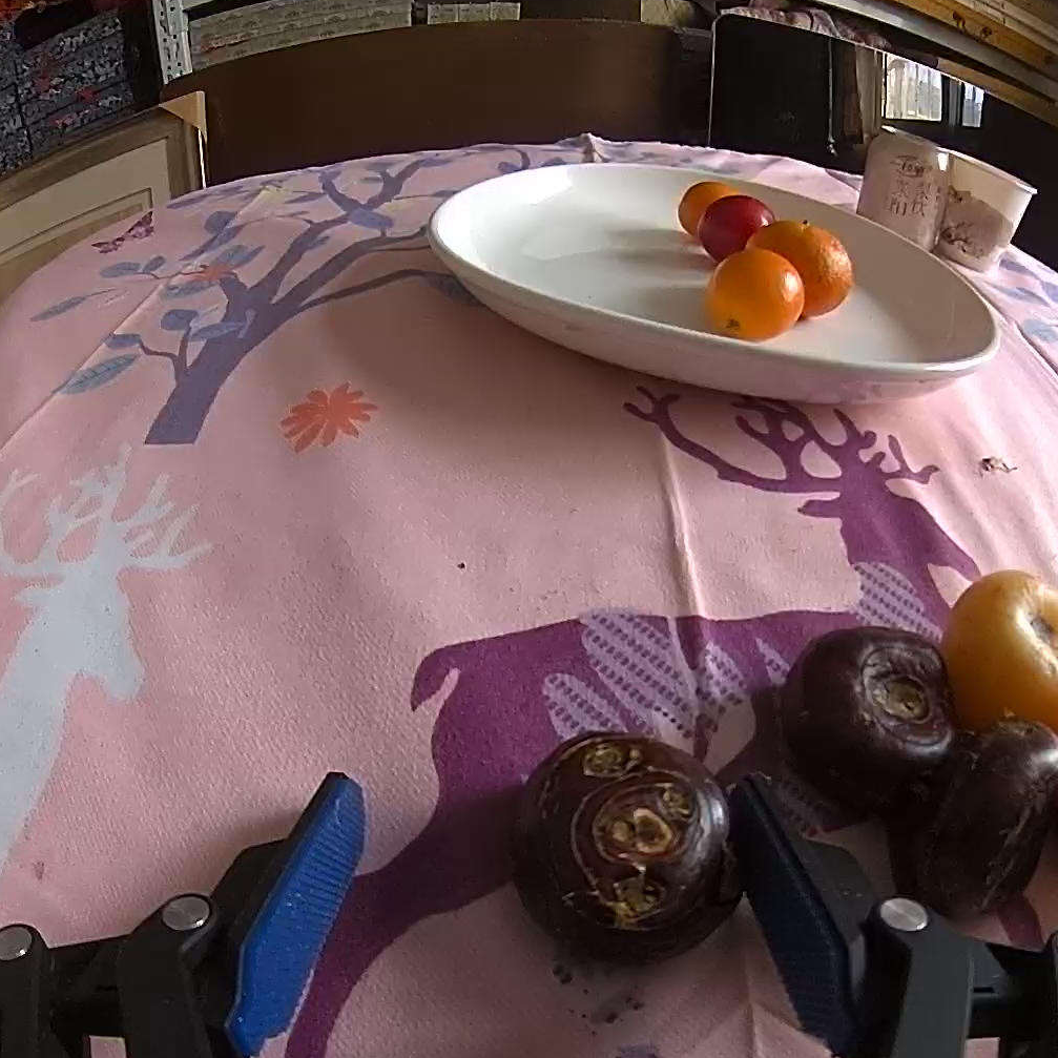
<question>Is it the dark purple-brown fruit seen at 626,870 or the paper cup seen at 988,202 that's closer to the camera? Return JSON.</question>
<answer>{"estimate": "dark purple-brown fruit"}</answer>
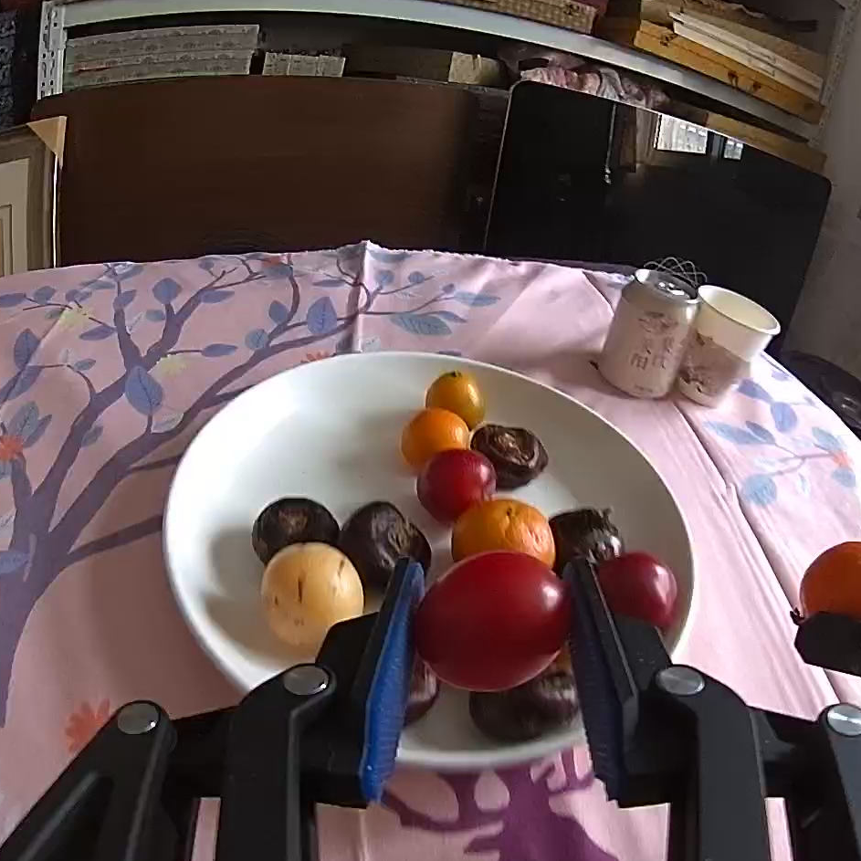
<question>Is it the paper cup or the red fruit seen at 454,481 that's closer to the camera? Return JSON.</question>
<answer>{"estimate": "red fruit"}</answer>
